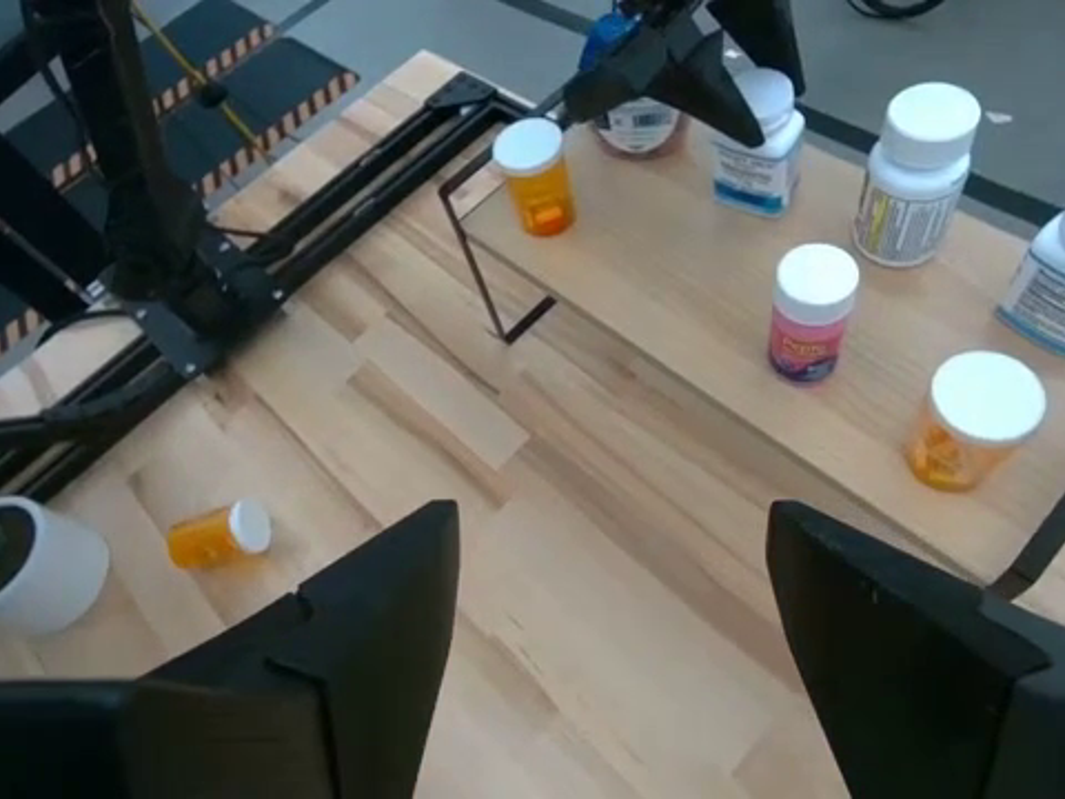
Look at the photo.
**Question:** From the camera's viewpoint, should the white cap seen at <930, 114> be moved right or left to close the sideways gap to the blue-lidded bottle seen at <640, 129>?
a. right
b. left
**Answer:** b.

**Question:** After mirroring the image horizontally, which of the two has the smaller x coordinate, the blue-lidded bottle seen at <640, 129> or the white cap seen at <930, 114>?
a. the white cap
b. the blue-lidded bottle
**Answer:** a.

